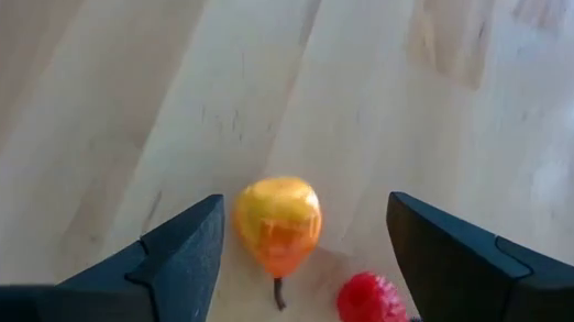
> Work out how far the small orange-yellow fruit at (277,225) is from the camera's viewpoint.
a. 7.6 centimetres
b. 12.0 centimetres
b.
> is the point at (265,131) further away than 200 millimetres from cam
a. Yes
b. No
b.
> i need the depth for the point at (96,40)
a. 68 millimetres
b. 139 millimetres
b.
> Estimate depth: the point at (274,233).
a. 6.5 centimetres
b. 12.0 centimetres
b.
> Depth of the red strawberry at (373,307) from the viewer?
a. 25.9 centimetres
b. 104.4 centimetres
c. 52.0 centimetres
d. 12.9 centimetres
d.
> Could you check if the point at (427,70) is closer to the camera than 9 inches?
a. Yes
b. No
a.
